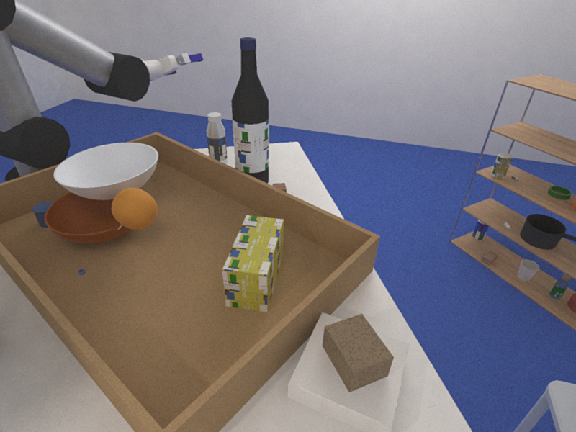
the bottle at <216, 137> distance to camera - 87.0 centimetres.
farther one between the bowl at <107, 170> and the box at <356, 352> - The bowl.
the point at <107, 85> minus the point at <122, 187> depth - 23.0 centimetres.
